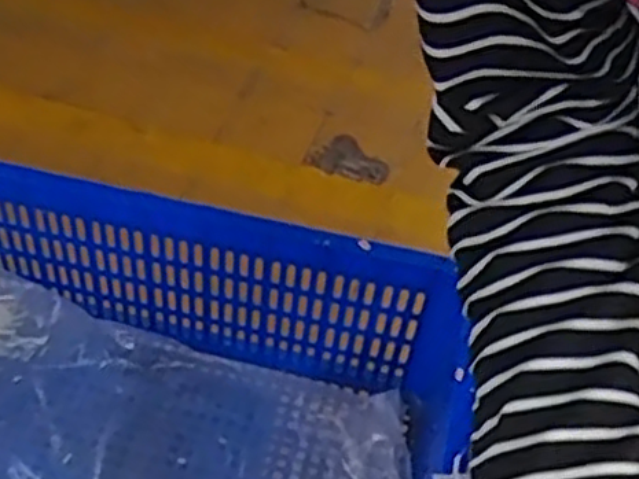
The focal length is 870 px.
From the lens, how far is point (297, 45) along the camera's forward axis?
215.2cm

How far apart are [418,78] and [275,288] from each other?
131.3cm

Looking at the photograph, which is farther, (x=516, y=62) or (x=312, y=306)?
(x=312, y=306)

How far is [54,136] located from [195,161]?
1.028 feet

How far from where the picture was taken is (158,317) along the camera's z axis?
87.6 cm

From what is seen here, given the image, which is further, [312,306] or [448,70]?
[312,306]

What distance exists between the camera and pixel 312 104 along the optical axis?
1.980 meters

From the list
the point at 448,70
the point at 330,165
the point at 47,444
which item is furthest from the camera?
the point at 330,165

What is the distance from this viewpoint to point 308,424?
0.822 m

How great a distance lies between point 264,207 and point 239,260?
3.311 ft

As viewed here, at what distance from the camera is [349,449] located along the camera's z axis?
805 millimetres

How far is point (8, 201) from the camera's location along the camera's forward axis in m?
0.800

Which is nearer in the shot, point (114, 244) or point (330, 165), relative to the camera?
point (114, 244)

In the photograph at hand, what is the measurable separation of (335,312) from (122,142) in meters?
1.158

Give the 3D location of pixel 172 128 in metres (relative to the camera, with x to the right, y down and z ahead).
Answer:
(-0.320, -0.237, 1.895)

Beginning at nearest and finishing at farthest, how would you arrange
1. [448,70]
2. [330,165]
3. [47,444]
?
[448,70]
[47,444]
[330,165]

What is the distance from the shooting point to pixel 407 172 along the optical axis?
1.839 m

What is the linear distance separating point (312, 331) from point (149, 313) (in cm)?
17.2

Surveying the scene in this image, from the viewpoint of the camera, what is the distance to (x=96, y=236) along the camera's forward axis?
0.809m

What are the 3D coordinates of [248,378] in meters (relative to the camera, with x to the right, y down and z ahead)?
(-0.072, 0.138, 0.857)

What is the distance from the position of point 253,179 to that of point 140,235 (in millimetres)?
1040

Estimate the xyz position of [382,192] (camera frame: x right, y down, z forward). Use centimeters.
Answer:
(12.4, -9.1, 182.0)

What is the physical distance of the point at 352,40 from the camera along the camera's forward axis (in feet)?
7.018
